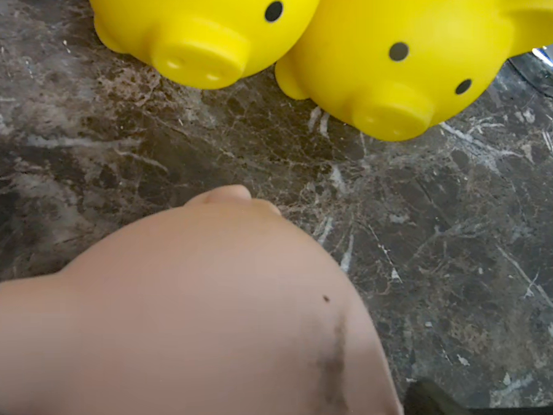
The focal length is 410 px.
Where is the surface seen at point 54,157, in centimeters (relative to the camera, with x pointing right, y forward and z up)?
(-9.3, 16.0, 1.9)

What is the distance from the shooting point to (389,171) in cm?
26.7

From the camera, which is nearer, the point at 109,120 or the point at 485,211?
the point at 109,120

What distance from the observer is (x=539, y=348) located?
29.9 cm

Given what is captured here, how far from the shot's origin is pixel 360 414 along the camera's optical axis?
96 mm

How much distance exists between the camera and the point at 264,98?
228 mm

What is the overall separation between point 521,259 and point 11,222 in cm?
31.6

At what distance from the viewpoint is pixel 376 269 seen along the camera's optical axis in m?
0.241

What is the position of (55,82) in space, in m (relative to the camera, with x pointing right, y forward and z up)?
(-0.098, 0.166, 0.051)

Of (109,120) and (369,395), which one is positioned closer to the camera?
(369,395)

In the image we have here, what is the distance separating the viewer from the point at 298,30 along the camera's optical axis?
0.159 metres

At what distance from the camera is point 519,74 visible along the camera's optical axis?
15.15 inches

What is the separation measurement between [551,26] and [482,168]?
0.490 ft

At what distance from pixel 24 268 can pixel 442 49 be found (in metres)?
0.184

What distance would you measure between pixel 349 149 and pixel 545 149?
8.31 inches

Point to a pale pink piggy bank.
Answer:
(189,344)

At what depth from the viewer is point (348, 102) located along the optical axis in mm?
197

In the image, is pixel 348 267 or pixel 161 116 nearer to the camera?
pixel 161 116
